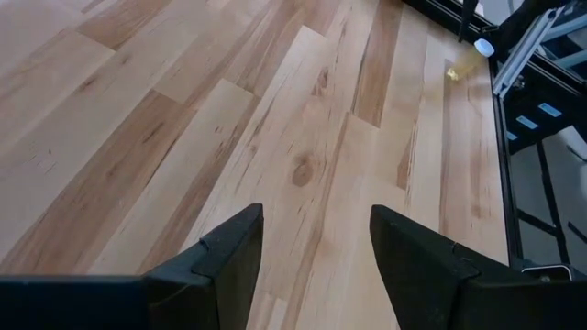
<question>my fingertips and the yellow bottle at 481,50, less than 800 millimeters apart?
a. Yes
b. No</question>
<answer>a</answer>
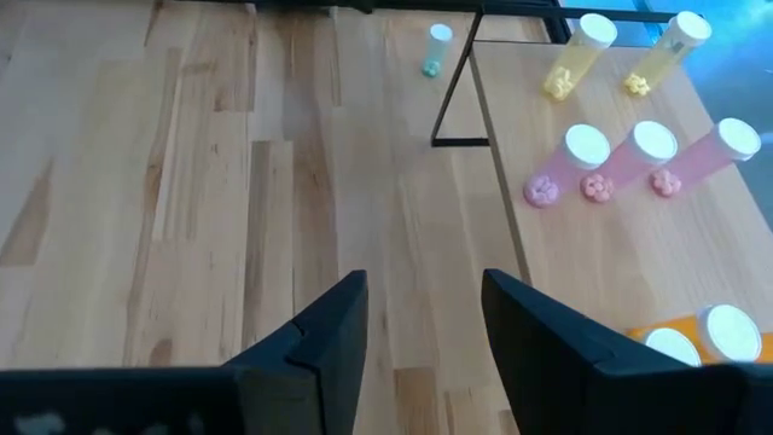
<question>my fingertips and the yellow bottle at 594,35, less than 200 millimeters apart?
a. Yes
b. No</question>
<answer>b</answer>
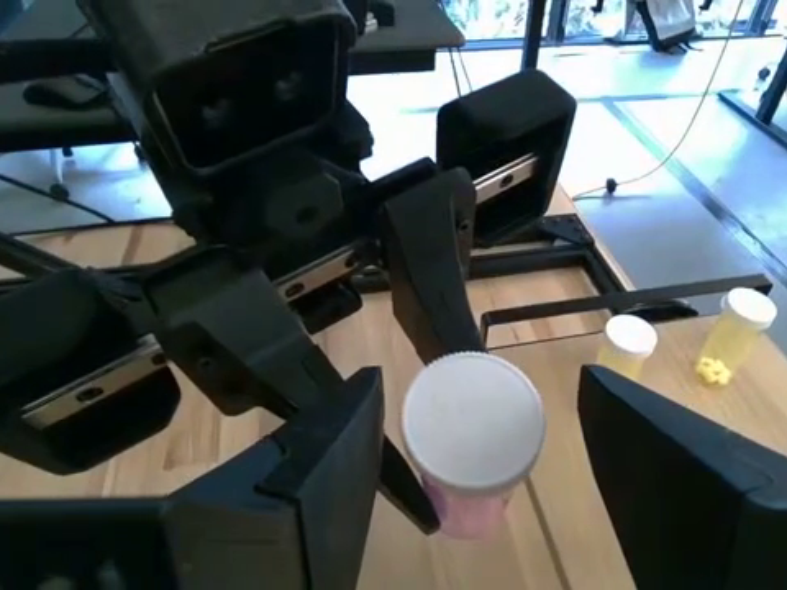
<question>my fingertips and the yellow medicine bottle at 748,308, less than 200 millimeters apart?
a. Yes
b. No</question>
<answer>b</answer>
